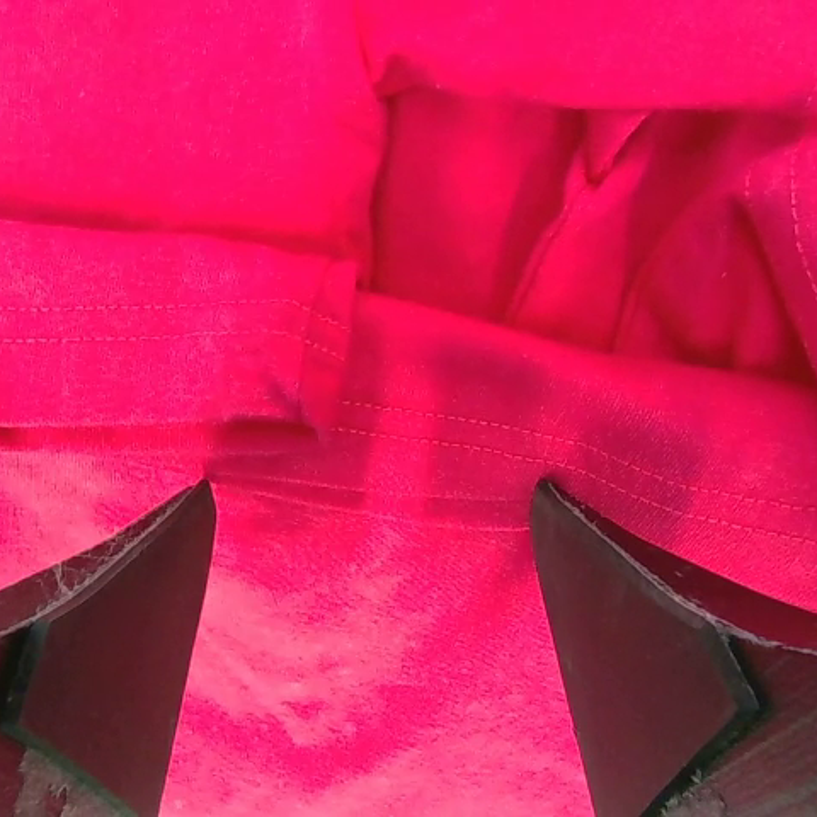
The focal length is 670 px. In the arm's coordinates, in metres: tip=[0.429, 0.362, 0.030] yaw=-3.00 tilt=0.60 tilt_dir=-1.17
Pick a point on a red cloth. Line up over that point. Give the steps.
Red cloth: at (370, 264)
Where the gripper would land: (371, 503)
Gap right in the image ≈ -0.001 m
Gap up in the image ≈ 0.052 m
Image right, in the arm's axes = (cos(yaw), sin(yaw)) = (cos(-3.00), sin(-3.00)) = (-0.990, -0.141)
Image up, in the arm's axes = (-sin(yaw), cos(yaw)) = (0.141, -0.990)
Move = gap right × image right + gap up × image up = -0.001 × (-0.990, -0.141) + 0.052 × (0.141, -0.990) = (0.008, -0.051) m
New position = tip + move = (0.429, 0.362) + (0.008, -0.051) = (0.437, 0.311) m
Length of the move = √(0.008² + (-0.051)²) = 0.052 m
Lined up before the move (within 0.02 m)? 0.052 ≥ 0.02, so no
